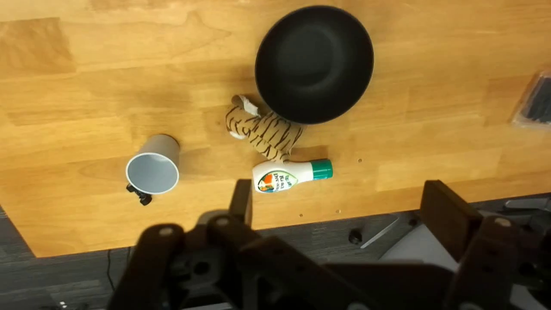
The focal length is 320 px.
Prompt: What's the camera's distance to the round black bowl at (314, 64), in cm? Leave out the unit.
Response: 50.6

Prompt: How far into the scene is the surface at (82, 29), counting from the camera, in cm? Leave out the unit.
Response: 45.4

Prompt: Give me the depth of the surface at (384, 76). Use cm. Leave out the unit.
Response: 53.5

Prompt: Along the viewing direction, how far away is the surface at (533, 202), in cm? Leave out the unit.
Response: 178.3

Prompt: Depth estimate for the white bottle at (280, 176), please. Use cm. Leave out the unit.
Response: 56.8

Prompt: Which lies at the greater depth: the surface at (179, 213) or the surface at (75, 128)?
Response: surface at (179, 213)

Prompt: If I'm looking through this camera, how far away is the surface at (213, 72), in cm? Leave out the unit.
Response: 50.2

